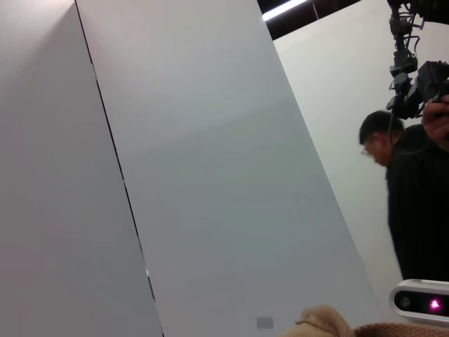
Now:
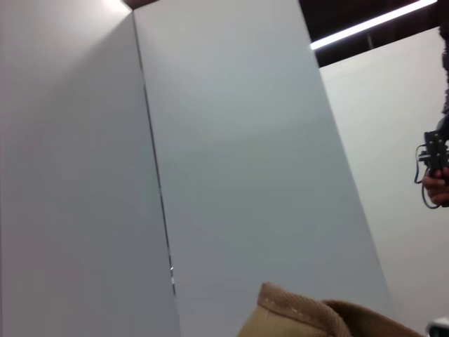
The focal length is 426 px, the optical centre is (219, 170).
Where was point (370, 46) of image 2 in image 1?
[316, 16]
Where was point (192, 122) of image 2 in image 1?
[153, 116]
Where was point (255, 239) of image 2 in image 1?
[230, 230]
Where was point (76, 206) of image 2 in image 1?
[41, 220]
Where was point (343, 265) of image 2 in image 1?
[319, 247]
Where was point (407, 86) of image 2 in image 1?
[355, 54]
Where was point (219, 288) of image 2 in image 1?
[199, 283]
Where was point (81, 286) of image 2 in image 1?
[58, 304]
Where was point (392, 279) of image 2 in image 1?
[355, 242]
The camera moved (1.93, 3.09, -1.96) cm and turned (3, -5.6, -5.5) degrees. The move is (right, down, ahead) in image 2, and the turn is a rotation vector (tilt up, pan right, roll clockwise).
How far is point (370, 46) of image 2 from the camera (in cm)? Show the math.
In image 1: (316, 16)
Lens distortion: small
Without the rotation = (316, 16) rotated by (-3, 5.6, 5.5) degrees = (372, 49)
Shift in y = 49 - 46 = 3 px, too small to triangulate
Depth by eye ~ 356.0 cm
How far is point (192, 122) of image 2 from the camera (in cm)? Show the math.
In image 1: (153, 116)
Lens distortion: small
Without the rotation = (153, 116) rotated by (-3, 5.6, 5.5) degrees = (200, 135)
Shift in y = 135 - 122 = 13 px
Pixels from centre = 135 - 170 = -35 px
Depth = (focal length * move down - pixels from centre * move ahead) / shift = (426 * 3.09 - (-35) * (-1.96)) / 13 = (1316.34 - 68.6) / 13 = 1247.74 / 13 = 96.0 cm
